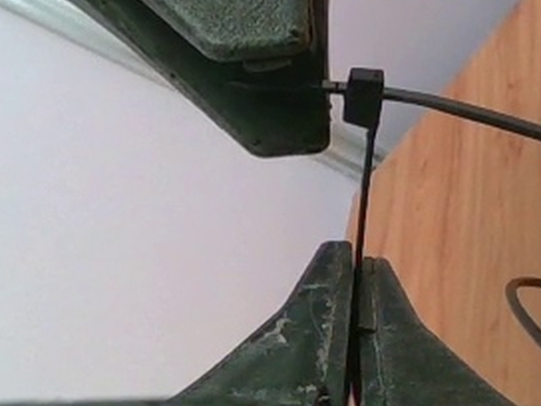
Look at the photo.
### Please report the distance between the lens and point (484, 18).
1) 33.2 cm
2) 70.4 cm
2

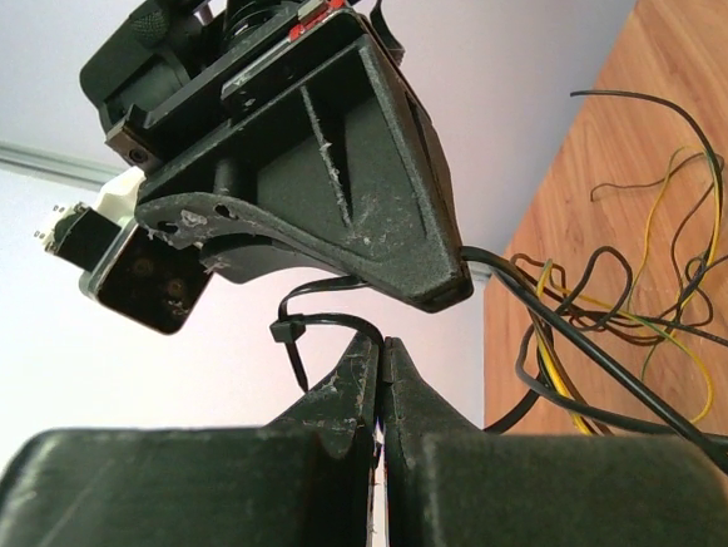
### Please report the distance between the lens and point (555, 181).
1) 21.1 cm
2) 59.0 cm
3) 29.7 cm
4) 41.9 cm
2

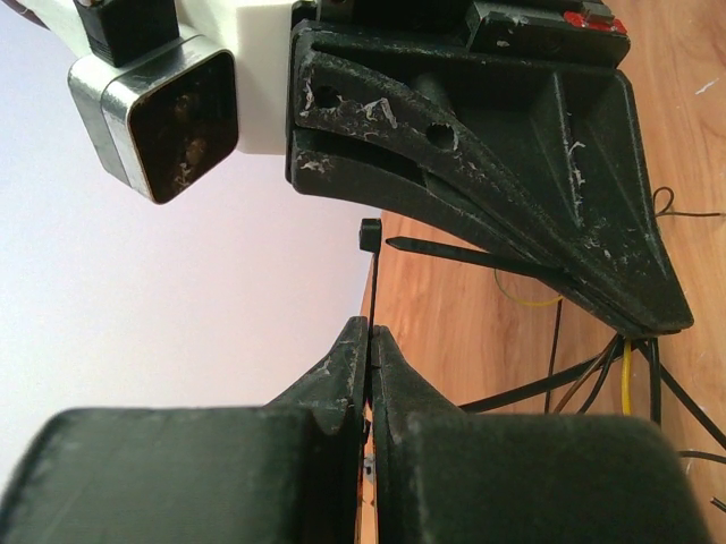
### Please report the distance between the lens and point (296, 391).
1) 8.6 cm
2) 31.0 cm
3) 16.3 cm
1

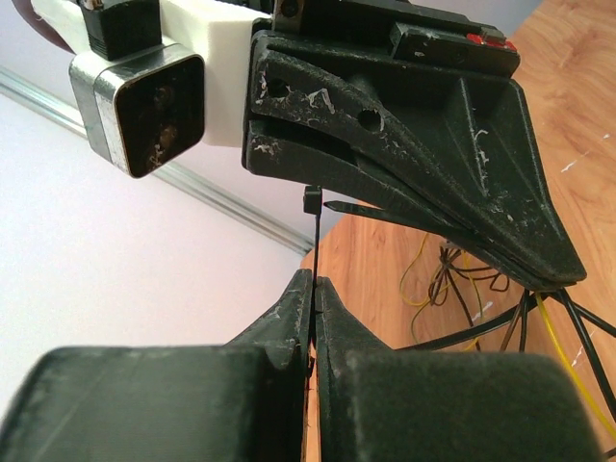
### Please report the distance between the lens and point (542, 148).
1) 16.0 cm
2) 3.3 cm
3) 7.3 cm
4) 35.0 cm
4

